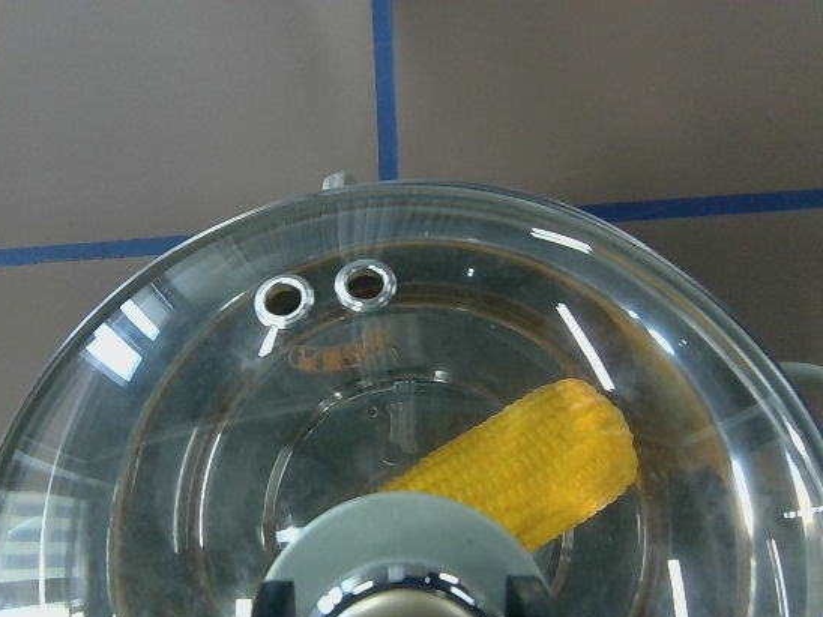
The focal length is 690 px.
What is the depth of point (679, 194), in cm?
34.6
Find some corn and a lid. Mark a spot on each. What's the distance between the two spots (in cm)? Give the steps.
Corn: at (541, 466), depth ≈ 24.7 cm
Lid: at (334, 331), depth ≈ 23.9 cm
Difference in the image plane ≈ 8.8 cm
Depth difference = 24.7 - 23.9 = 0.8 cm
Total distance = sqrt(difference in the image plane^2 + depth difference^2) = sqrt(8.8^2 + 0.8^2) = 8.8 cm
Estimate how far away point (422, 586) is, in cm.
13.5
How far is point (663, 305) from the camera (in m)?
0.21
